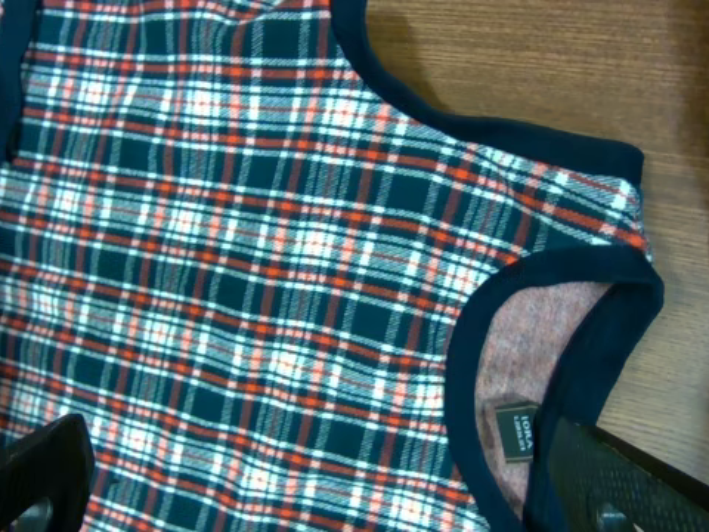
Determine whether the plaid at pixel (223, 251) or the navy-trimmed armhole at pixel (16, 27) is closer to the gripper's fingertip.
=> the plaid
